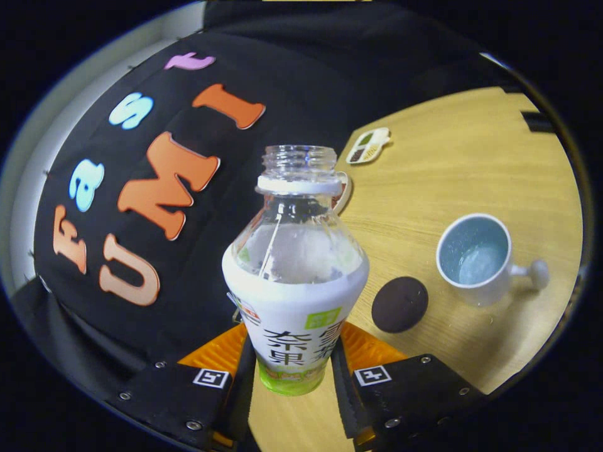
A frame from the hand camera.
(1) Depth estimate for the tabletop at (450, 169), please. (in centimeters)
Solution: ~35.6 cm
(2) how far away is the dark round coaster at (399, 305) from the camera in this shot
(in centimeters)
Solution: ~30.3 cm
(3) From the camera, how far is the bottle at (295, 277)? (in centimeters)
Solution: ~7.0 cm
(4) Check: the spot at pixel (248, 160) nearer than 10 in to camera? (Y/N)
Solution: N
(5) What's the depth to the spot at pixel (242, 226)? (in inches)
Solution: ~27.8 in
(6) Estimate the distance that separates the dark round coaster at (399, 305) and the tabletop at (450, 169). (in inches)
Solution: ~13.7 in
